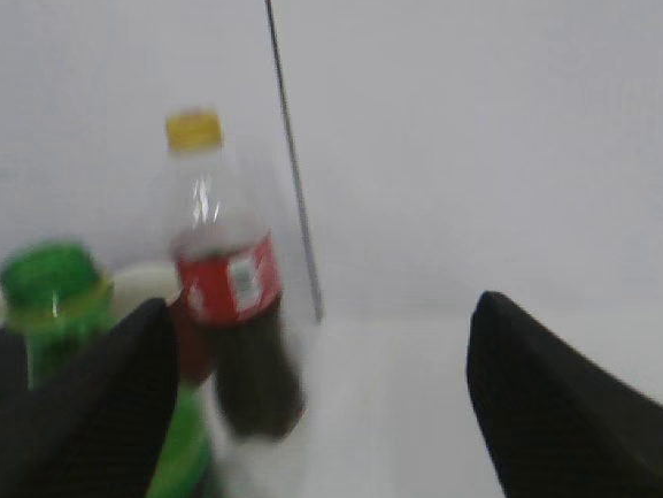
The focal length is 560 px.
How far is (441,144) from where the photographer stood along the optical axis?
366 mm

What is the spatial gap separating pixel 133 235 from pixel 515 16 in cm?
31.8

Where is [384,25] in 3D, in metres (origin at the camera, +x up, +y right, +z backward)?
(0.132, 0.031, -0.330)

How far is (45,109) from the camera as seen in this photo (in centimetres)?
40.0

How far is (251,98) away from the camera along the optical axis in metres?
0.368

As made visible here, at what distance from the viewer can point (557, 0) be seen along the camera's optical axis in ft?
1.017

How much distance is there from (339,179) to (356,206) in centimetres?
2.4

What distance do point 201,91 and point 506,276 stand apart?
0.251 metres

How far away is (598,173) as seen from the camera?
360mm

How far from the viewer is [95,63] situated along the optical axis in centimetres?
37.5

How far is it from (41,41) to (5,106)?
62mm

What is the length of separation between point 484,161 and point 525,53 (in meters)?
0.071

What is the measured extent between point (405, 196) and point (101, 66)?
22.3 centimetres

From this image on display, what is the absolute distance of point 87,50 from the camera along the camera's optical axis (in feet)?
1.215

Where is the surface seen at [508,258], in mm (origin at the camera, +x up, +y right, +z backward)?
(-6, 126, -405)

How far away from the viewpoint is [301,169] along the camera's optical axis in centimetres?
39.2

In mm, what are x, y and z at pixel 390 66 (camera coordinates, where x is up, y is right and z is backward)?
(112, 36, -342)

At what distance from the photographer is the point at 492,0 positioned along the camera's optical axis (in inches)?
12.38
